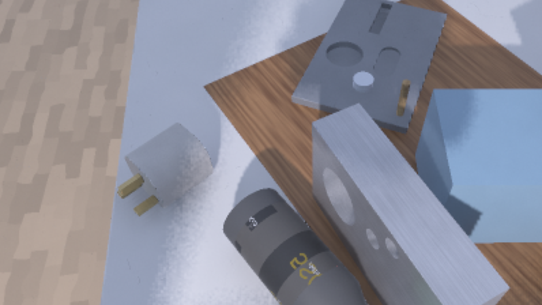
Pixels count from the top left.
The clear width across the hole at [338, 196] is 1.7 inches.
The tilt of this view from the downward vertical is 38°.
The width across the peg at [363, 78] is 0.7 inches.
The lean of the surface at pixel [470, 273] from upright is 90°.
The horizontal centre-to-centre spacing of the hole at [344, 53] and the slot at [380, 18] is 2.7 inches.
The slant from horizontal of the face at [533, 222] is 90°.
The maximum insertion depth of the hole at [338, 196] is 0.5 inches.
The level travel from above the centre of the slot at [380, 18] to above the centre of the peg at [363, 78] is 4.0 inches.
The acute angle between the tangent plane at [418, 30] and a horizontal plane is 0°.
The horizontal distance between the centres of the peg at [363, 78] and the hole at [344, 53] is 1.8 inches.
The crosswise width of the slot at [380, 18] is 0.5 inches.
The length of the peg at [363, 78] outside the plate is 0.3 inches.
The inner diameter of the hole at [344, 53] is 1.4 inches.
